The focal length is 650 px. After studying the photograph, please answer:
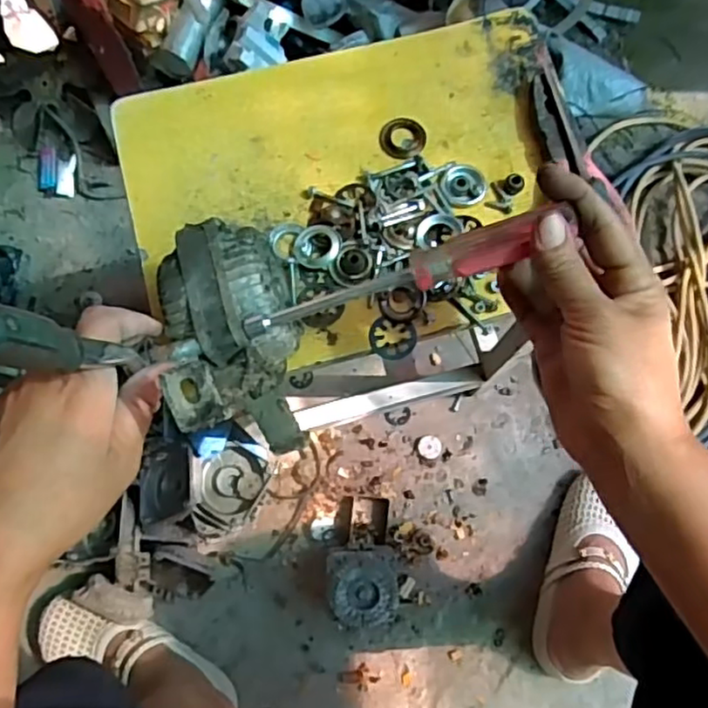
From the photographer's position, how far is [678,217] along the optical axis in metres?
0.916

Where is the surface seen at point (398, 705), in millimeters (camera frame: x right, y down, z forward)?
(52, 416, 768)

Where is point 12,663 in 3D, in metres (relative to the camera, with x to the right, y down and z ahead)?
(-0.153, 0.138, 0.291)

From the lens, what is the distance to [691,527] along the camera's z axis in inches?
11.59

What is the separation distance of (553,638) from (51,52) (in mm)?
997

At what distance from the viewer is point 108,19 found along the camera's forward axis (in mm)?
795

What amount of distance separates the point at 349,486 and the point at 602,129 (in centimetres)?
63.5

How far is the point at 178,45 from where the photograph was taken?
2.829 ft

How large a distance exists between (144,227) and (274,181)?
97 millimetres

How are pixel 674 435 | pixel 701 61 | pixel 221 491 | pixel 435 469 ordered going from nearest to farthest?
1. pixel 674 435
2. pixel 221 491
3. pixel 435 469
4. pixel 701 61

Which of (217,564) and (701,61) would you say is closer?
(217,564)

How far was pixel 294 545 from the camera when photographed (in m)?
0.817

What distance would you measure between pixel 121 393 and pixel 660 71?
42.28 inches

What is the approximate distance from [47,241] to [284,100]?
58.5 cm

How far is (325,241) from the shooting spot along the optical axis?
45.1 cm

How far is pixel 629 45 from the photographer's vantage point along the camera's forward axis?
1068 millimetres

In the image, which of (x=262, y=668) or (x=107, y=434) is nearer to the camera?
(x=107, y=434)

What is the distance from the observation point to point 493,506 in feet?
2.749

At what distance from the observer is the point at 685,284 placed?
0.872 metres

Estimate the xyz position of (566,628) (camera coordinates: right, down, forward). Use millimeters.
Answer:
(233, 301, 712)

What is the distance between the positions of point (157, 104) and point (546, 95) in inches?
11.23

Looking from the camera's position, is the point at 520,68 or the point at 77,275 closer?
the point at 520,68

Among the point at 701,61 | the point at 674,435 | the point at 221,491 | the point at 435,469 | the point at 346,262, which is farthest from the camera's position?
the point at 701,61
